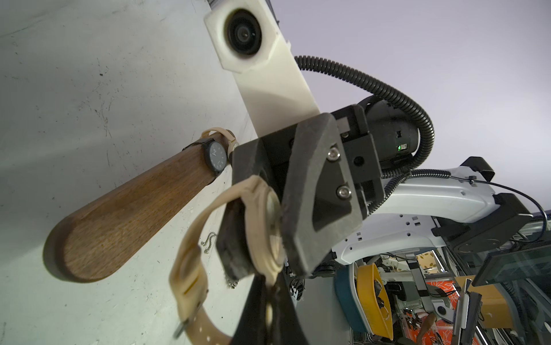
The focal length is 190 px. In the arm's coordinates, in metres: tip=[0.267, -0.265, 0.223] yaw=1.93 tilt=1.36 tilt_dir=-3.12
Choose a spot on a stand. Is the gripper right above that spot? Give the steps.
Stand: at (128, 215)
Spot straight below the gripper: (88, 311)
Error right in the picture: about -0.032 m, after correcting for the viewing angle (in raw pixels, the point is right of the landing spot)
Error up in the picture: about 0.054 m
Picture right, in the arm's axes = (cos(yaw), sin(yaw)) = (cos(1.93), sin(1.93)) = (-0.352, 0.936)
Picture up, in the arm's axes = (-sin(yaw), cos(yaw)) = (-0.936, -0.352)
Move = error right * picture right + error up * picture up = -0.032 * (-0.352, 0.936) + 0.054 * (-0.936, -0.352) = (-0.039, -0.049) m
New position = tip + move = (0.267, -0.265) + (-0.039, -0.049) = (0.228, -0.314) m
Length of the move = sqrt((-0.039)^2 + (-0.049)^2) = 0.063 m
Lined up (within 0.02 m)? 0.063 >= 0.02, so no
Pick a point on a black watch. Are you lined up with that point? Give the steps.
Black watch: at (215, 155)
Spot straight below the gripper: (88, 311)
Error right in the picture: about 0.030 m
Error up in the picture: about 0.166 m
Picture right, in the arm's axes = (cos(yaw), sin(yaw)) = (cos(1.93), sin(1.93)) = (-0.352, 0.936)
Picture up, in the arm's axes = (-sin(yaw), cos(yaw)) = (-0.936, -0.352)
Move = error right * picture right + error up * picture up = 0.030 * (-0.352, 0.936) + 0.166 * (-0.936, -0.352) = (-0.166, -0.030) m
New position = tip + move = (0.267, -0.265) + (-0.166, -0.030) = (0.101, -0.295) m
Length of the move = sqrt((-0.166)^2 + (-0.030)^2) = 0.169 m
Lined up (within 0.02 m)? 0.169 >= 0.02, so no
